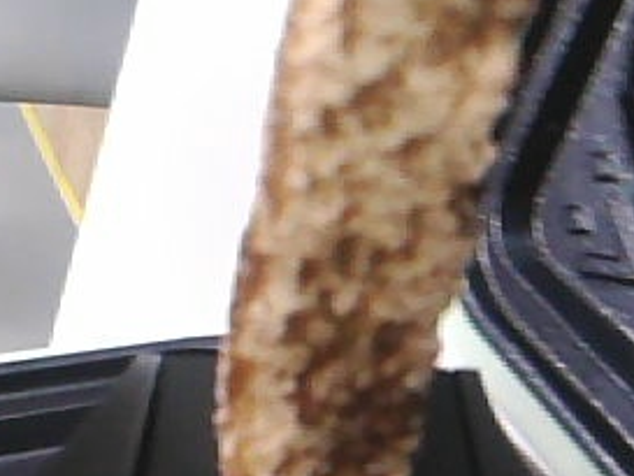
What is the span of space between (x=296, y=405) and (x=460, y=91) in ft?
0.087

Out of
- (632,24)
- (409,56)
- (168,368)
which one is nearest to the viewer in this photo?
(409,56)

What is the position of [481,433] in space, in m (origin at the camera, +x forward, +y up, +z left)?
(0.101, -0.017, -0.014)

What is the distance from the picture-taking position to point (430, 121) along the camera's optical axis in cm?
7.1

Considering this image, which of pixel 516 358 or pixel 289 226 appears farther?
pixel 516 358

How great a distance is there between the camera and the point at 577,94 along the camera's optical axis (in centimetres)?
21.6

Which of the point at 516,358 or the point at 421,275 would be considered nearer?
the point at 421,275

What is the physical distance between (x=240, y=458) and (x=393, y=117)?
31 mm

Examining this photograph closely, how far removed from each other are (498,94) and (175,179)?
455 millimetres

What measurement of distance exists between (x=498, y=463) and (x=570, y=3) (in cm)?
13.9

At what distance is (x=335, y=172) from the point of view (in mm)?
73

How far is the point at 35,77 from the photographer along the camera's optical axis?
1.080 meters

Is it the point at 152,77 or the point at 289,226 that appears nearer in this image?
the point at 289,226

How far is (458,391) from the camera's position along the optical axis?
4.25 inches

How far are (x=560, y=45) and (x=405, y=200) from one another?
0.154 m

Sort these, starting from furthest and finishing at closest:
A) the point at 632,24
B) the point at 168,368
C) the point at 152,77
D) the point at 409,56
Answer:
1. the point at 152,77
2. the point at 632,24
3. the point at 168,368
4. the point at 409,56

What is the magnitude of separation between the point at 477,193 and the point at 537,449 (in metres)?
0.155

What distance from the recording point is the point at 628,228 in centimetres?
20.3

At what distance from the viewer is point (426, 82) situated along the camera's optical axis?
0.070 m

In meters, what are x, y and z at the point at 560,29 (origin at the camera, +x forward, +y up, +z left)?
(0.219, 0.040, -0.047)

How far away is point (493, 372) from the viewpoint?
23.2 cm

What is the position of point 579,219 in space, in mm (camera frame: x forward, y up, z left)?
(214, 4, -49)

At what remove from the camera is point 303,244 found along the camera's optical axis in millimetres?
76
